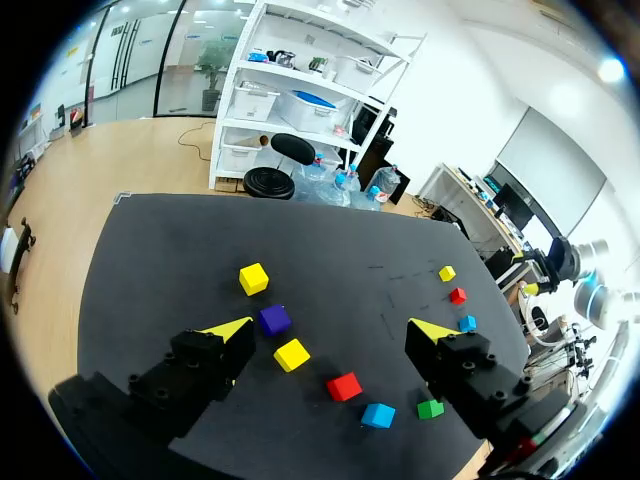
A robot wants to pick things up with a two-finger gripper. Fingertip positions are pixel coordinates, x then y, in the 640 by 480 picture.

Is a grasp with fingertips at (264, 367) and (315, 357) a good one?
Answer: Yes

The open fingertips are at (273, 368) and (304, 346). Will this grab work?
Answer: Yes

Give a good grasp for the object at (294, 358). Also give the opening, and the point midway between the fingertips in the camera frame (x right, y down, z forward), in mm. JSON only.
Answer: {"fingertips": [[274, 344], [300, 373]], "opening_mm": 50, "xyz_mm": [-54, 145, 234]}

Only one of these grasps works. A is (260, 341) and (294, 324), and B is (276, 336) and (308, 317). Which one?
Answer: A

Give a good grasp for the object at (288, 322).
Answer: [[243, 327], [299, 319]]

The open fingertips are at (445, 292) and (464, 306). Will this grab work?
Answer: Yes

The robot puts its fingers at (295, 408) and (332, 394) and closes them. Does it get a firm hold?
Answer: No

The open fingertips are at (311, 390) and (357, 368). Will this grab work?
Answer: Yes

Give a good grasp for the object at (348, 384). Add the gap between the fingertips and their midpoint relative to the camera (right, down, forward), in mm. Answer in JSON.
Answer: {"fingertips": [[336, 411], [341, 365]], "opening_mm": 68, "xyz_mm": [12, 189, 230]}

